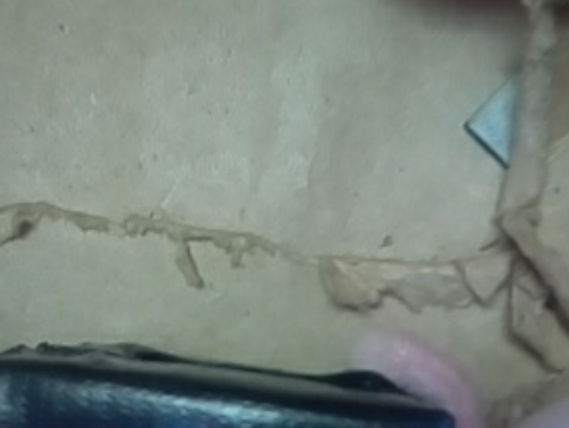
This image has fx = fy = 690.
Find the depth of pixel <478, 362>. Tell me briefly.
That's 87 mm.
What's the camera depth reading for pixel <42, 195>? Tell me briefly.
It's 93 mm away.
Let me know the depth of pixel <509, 86>. Tell me briefly.
92 mm, roughly.
Estimate the distance from the camera to pixel <363, 72>. Tell me briefly.
About 94 mm.
How far from the camera would you say pixel <249, 239> is? Tell me briefly.
I'd estimate 92 mm.
Depth to pixel <117, 303>, please. Tell me briefly.
91 mm or so.
